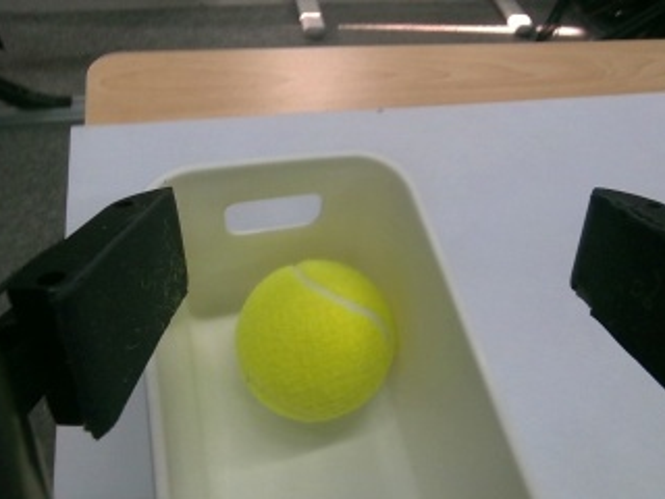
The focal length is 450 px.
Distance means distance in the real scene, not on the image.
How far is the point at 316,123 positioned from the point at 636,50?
386 millimetres

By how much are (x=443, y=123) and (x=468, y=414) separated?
0.239 m

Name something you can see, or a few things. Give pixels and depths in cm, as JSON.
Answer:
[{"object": "tub", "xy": [431, 271], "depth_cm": 15.8}]

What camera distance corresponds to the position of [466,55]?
415 millimetres

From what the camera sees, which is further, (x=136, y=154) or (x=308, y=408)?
(x=136, y=154)

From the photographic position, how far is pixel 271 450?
0.670ft

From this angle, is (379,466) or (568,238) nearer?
(379,466)

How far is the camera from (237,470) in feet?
0.652

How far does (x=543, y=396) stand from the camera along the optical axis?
0.229 meters

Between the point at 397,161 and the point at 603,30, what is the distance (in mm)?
1796

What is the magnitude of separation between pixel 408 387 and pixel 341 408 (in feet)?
0.101

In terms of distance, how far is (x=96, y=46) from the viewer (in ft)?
4.297

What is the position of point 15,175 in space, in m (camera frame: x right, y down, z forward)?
(-0.734, -0.171, 1.071)

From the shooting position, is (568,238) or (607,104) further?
(607,104)

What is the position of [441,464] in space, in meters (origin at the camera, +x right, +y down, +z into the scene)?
(0.042, 0.082, 0.170)

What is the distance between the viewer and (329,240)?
0.679ft

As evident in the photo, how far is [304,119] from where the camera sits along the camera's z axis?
1.031 feet

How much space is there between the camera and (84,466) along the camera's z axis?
7.63 inches
